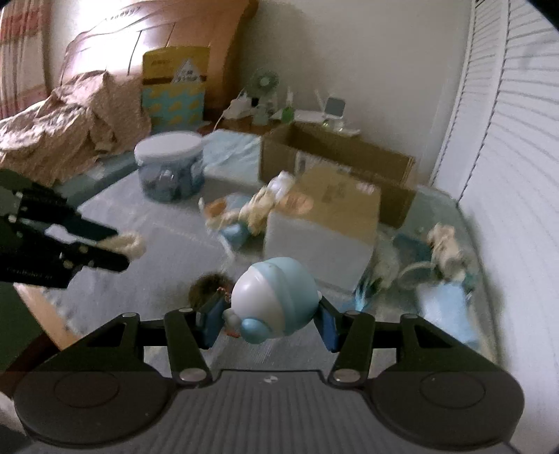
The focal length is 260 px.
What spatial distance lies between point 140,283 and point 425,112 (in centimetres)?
104.6

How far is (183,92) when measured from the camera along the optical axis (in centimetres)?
79.8

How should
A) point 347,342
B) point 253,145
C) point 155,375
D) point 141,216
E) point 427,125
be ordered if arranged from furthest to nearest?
1. point 427,125
2. point 253,145
3. point 141,216
4. point 347,342
5. point 155,375

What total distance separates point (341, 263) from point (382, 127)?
2.957 ft

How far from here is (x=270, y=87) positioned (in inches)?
30.90

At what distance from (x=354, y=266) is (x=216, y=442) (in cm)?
19.9

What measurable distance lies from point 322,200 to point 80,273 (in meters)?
0.26

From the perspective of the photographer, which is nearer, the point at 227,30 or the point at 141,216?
the point at 141,216

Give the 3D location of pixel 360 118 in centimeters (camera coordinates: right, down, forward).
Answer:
(35.3, -48.2, 91.3)

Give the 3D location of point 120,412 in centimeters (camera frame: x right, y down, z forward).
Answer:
(-3.1, 3.5, 3.8)

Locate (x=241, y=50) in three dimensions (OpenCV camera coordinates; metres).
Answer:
(-0.125, -0.781, 0.862)

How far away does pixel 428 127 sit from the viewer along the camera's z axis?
80.5cm

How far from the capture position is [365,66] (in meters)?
0.79

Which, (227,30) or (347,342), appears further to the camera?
(227,30)

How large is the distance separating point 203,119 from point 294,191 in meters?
0.86

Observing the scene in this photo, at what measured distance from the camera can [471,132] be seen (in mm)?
503

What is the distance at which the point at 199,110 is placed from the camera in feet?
2.93

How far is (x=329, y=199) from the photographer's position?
248 millimetres

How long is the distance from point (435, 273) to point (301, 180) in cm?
18.1

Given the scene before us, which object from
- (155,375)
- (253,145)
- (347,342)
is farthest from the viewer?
(253,145)

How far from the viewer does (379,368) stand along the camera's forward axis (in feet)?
0.58

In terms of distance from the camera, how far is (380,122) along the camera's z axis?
88.7 centimetres

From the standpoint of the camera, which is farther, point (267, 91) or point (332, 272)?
point (267, 91)
